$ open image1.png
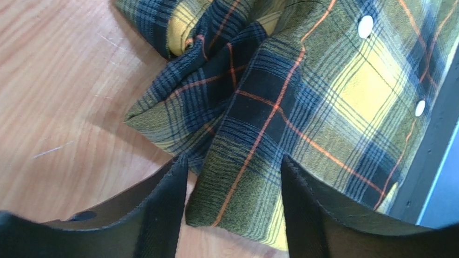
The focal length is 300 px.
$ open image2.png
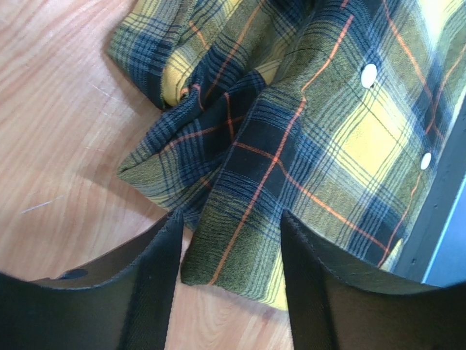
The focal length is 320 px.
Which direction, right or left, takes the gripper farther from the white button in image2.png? left
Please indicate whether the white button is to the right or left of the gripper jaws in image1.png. right
